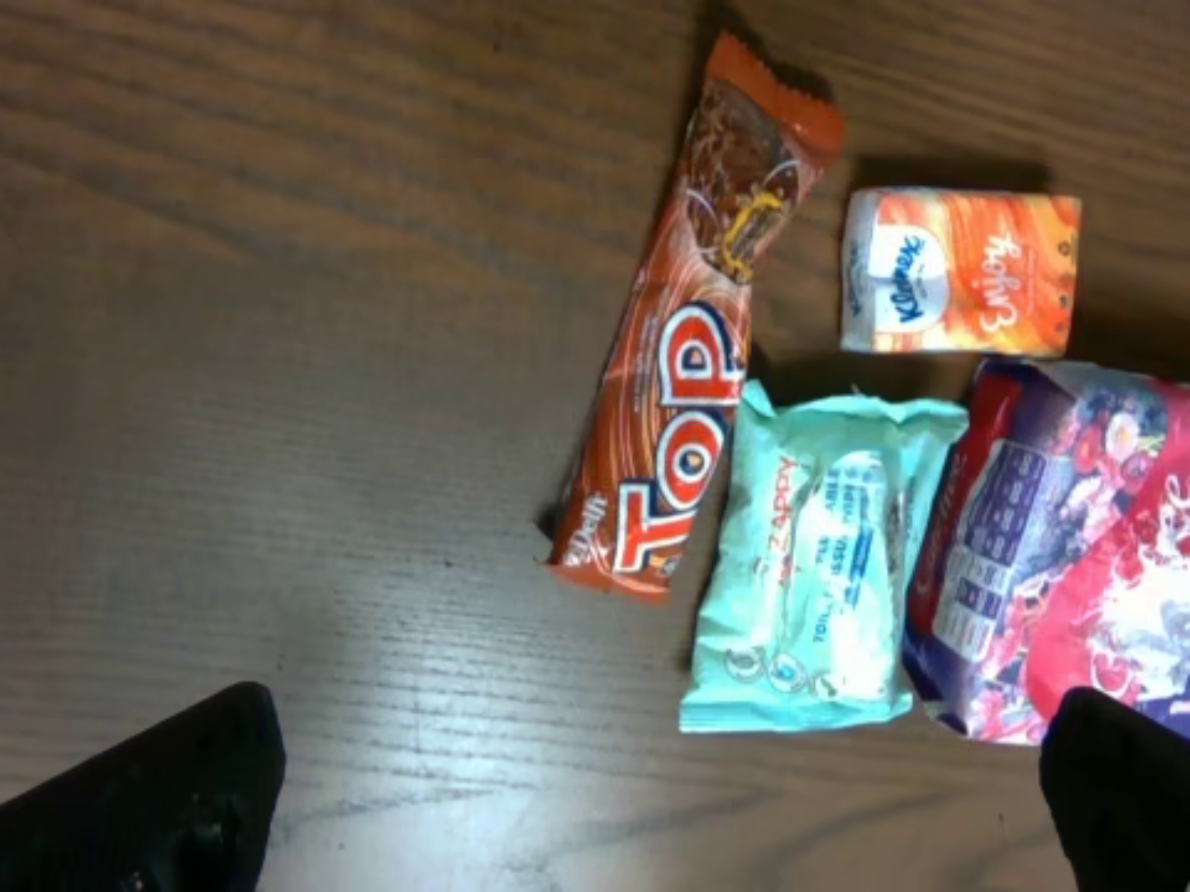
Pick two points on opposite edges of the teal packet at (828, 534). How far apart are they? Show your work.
Real size ≈ 12.1 cm
Edge pixels: (791, 729), (855, 398)
Size in pixels = √((855 - 791)² + (729 - 398)²) = 337 px
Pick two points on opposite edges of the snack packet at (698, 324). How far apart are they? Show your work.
Real size ≈ 16.6 cm
Edge pixels: (609, 587), (780, 85)
Size in pixels = √((780 - 609)² + (587 - 85)²) = 530 px
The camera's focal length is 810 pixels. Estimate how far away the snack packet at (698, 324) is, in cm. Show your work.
Depth = focal length × real size / size in pixels = 810 × 16.6 / 530 = 25.4 cm
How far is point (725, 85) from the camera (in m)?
0.240
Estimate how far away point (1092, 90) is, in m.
0.276
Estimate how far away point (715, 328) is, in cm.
24.9
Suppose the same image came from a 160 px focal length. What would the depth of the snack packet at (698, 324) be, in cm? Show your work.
Depth = focal length × real size / size in pixels = 160 × 16.6 / 530 = 5.0 cm
